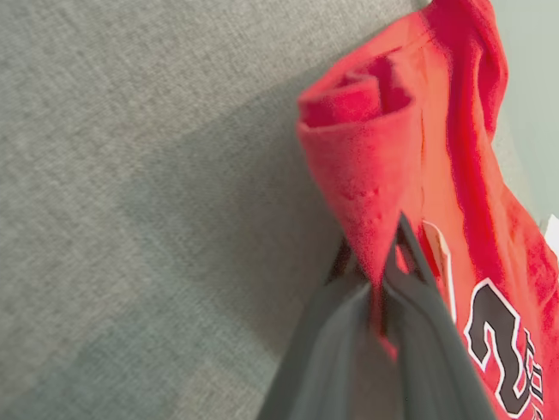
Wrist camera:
Q1. Is the spot at 174,327 or the spot at 493,65 the nearer one?
Options: the spot at 174,327 | the spot at 493,65
A1. the spot at 174,327

Q2. Is the spot at 69,82 or the spot at 248,120 the nearer one?
Options: the spot at 69,82 | the spot at 248,120
A2. the spot at 69,82

Q3. What's the depth to the spot at 143,51?
Options: 0.18 meters | 0.11 meters
A3. 0.11 meters

Q4. What's the camera's distance to the spot at 248,288?
Options: 0.13 meters | 0.24 meters | 0.88 meters | 0.46 meters
A4. 0.13 meters

Q5. How far away from the viewer does the spot at 165,285 sit?
Options: 0.11 meters | 0.08 meters
A5. 0.11 meters

